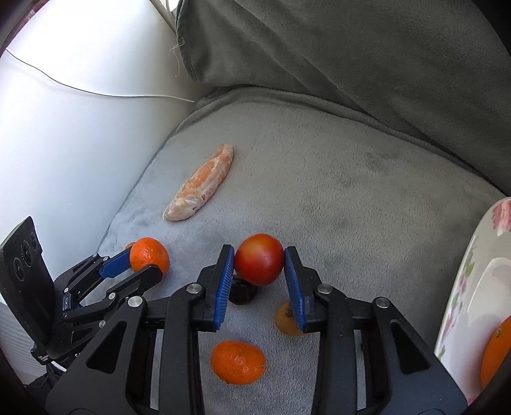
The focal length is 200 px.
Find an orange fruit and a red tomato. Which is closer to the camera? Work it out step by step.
Orange fruit: pixel (236, 362), depth ≈ 9.1 cm
Red tomato: pixel (259, 255), depth ≈ 11.1 cm
Depths: 9.1 < 11.1
Closer: orange fruit
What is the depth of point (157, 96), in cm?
26.3
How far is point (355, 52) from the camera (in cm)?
10.9
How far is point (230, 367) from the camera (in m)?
0.089
